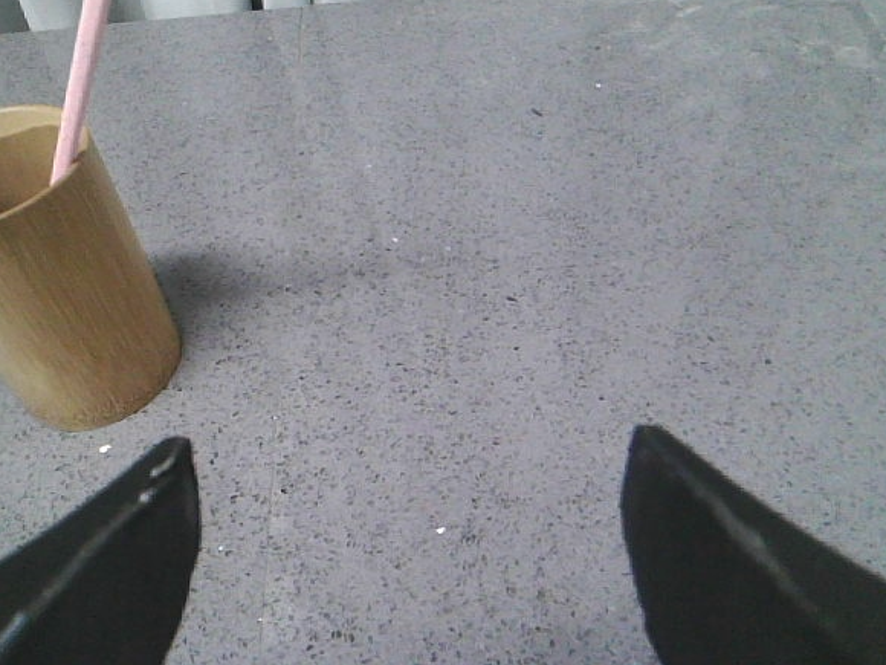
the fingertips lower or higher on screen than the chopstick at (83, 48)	lower
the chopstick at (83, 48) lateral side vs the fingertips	left
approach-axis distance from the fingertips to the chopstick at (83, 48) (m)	0.167
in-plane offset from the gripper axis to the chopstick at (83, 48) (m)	left: 0.114, then up: 0.055
